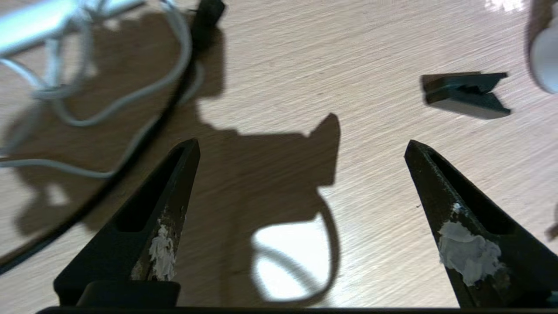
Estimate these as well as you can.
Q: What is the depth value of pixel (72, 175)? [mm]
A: 161 millimetres
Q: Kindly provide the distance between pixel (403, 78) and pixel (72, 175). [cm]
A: 22.8 centimetres
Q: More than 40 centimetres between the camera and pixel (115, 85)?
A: no
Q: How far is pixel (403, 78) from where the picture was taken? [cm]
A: 21.1 centimetres
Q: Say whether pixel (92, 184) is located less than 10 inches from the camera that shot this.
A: yes
